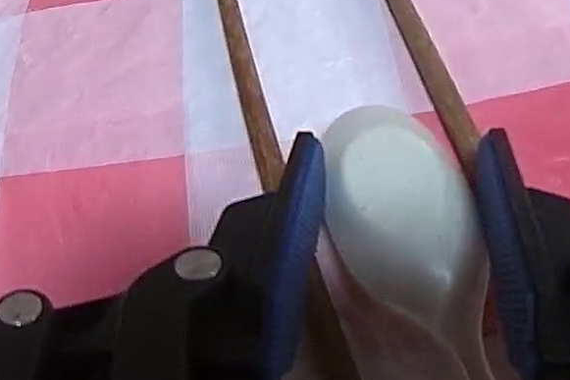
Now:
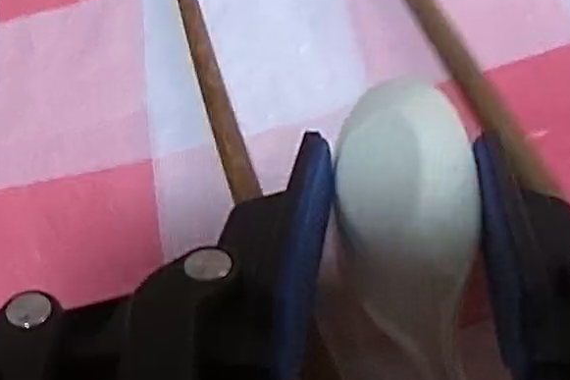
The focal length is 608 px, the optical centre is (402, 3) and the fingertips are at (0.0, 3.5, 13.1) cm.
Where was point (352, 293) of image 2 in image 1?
[372, 297]
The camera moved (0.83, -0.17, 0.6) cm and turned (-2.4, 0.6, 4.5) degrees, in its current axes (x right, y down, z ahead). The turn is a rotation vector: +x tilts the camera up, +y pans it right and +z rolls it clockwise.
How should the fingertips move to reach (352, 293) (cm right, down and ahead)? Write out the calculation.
Match in image 1: (372, 297)
Lens distortion: too large to triangulate
Depth ≈ 11.3 cm
Right of the camera ≈ -1.0 cm
Down from the camera ≈ 5.9 cm
From the fingertips = (right, down, depth) - fingertips = (-1.0, 5.9, 11.3) - (0.0, 3.5, 13.1) = (-1.0, 2.4, -1.8) cm
If I closed now, would that point be between the fingertips? no
